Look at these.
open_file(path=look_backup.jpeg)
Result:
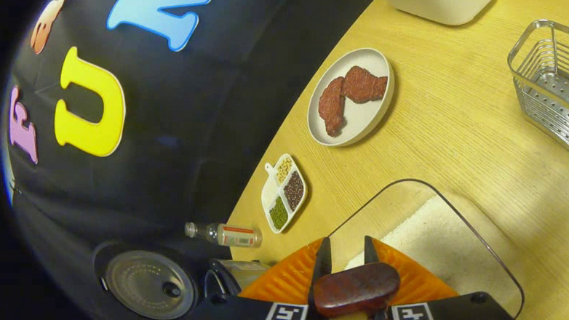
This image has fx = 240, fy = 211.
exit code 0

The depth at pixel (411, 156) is 27.3 centimetres.
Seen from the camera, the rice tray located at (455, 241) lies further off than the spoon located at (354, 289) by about 11.3 centimetres.
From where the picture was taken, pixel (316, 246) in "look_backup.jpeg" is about 13.0 centimetres away.
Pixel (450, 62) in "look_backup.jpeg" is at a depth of 24.0 centimetres.
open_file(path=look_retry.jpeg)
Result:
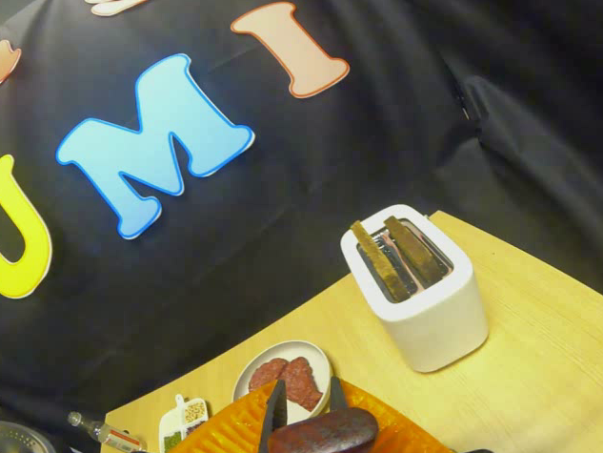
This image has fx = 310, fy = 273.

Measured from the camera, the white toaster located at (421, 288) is 29.9 centimetres away.
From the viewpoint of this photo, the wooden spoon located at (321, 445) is 6.0 centimetres away.
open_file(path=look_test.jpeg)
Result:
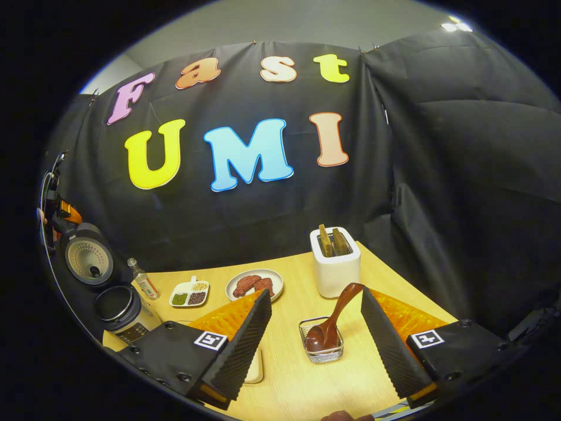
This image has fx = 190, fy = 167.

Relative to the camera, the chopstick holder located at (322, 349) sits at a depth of 25.4 centimetres.
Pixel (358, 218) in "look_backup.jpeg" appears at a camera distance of 31.9 centimetres.
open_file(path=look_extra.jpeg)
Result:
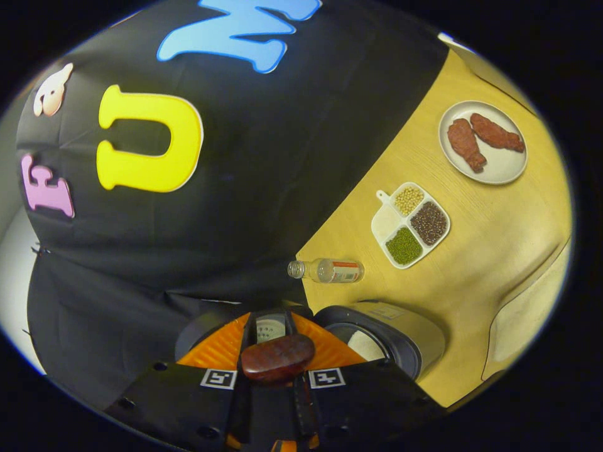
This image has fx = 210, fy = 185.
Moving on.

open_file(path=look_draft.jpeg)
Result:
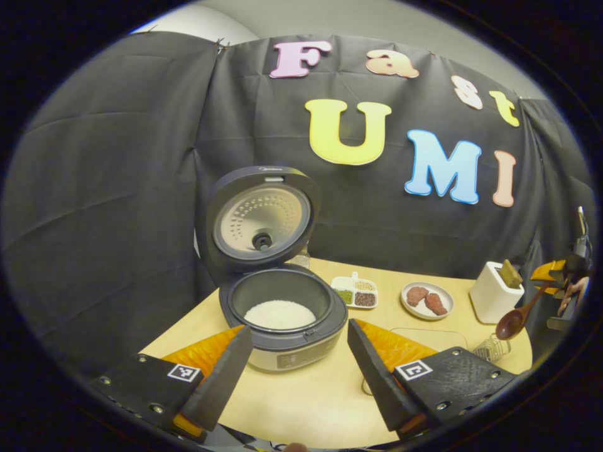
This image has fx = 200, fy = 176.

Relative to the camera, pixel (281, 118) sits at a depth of 76.0 centimetres.
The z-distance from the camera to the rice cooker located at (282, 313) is 46.0 centimetres.
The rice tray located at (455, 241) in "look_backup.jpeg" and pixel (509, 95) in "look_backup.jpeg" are 20.4 centimetres apart.
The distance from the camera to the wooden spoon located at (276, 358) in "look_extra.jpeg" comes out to 6.7 centimetres.
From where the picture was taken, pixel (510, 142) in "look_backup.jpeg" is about 15.7 centimetres away.
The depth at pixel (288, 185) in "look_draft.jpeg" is 35.2 centimetres.
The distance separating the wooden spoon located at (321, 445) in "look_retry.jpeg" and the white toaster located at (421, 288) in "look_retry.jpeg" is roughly 27.0 centimetres.
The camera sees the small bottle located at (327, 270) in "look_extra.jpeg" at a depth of 43.2 centimetres.
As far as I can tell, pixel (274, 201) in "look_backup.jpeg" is 53.1 centimetres from the camera.
